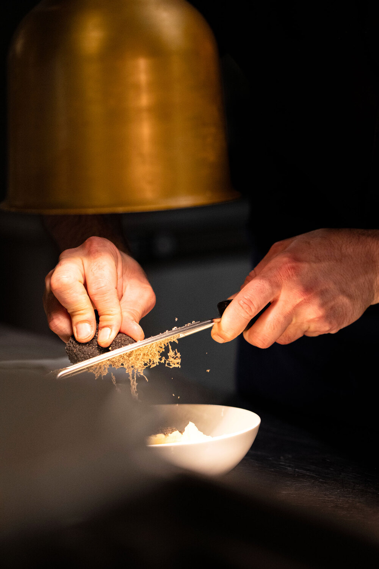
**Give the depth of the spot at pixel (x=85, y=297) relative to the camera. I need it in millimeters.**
Roughly 924 mm.

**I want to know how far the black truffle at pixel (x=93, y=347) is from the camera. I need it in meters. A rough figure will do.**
The camera is 0.87 m from the black truffle at pixel (x=93, y=347).

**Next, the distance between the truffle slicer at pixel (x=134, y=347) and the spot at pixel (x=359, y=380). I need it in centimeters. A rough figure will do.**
~44 cm

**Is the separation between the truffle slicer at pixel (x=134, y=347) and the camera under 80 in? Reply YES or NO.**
YES

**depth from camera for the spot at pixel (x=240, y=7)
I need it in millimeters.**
About 1100 mm from the camera.

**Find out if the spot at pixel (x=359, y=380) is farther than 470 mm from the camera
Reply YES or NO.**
YES

